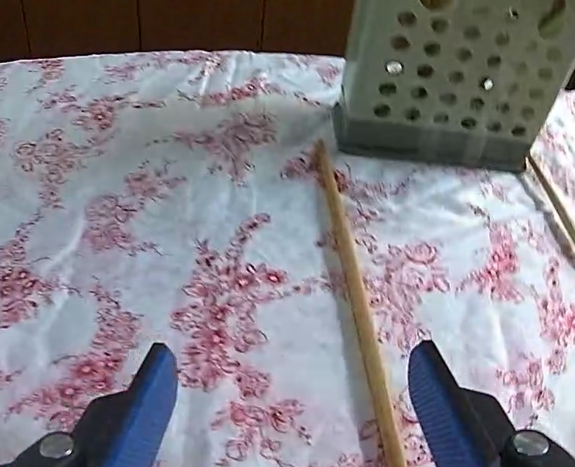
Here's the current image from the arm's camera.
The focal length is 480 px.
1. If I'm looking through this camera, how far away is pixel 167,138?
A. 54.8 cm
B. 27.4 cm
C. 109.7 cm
B
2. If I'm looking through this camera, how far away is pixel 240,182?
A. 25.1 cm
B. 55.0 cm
A
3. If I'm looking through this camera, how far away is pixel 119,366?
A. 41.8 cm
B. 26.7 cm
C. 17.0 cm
C
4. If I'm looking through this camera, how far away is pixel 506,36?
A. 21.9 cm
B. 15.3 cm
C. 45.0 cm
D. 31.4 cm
A
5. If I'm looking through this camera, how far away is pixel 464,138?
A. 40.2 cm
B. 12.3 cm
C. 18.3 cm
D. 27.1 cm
D
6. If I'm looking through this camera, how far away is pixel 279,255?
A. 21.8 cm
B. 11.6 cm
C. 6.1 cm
A
